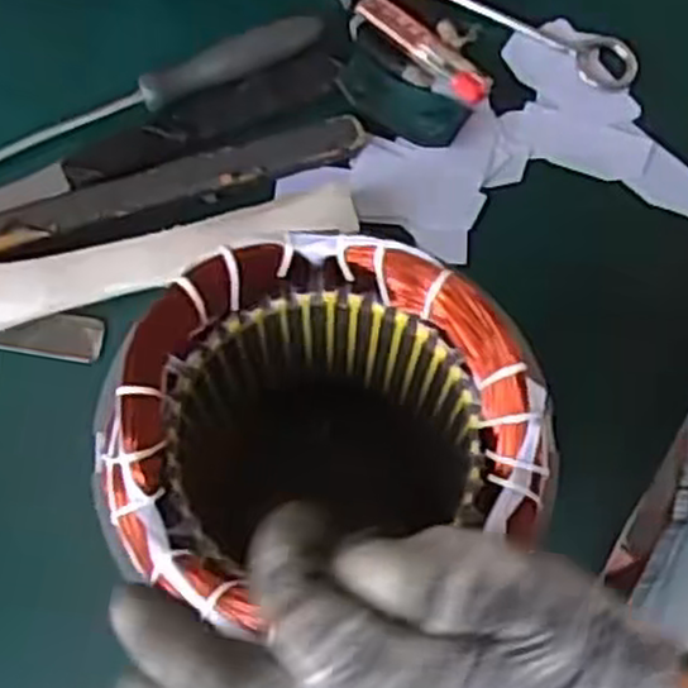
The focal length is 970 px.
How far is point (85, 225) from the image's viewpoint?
0.493 m

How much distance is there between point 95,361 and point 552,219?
248 mm

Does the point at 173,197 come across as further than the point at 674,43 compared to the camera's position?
No

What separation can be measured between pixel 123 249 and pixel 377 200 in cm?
13.5

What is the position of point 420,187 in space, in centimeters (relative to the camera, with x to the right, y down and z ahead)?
(4.0, -8.2, 51.4)

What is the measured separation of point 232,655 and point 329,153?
0.297 metres

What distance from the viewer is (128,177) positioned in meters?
0.500

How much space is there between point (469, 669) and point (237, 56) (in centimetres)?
36.0

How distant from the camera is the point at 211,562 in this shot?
1.041 ft

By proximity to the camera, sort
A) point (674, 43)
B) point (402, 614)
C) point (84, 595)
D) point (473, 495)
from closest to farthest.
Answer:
point (402, 614) < point (473, 495) < point (84, 595) < point (674, 43)

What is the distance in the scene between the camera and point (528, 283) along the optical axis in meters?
0.505

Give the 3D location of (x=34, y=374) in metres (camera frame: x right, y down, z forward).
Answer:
(-0.158, 0.016, 0.491)

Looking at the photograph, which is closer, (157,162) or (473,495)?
(473,495)

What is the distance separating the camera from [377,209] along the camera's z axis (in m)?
0.512

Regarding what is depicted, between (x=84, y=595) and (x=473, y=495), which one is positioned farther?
(x=84, y=595)

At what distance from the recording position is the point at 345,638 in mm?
260

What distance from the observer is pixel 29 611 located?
18.52 inches

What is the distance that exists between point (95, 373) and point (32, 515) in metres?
0.077

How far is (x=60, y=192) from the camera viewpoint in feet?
1.671

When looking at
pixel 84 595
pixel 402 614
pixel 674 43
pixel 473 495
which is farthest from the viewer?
pixel 674 43

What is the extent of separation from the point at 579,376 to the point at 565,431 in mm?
29

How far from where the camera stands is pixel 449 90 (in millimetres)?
522

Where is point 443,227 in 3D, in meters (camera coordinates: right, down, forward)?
(0.052, -0.061, 0.510)
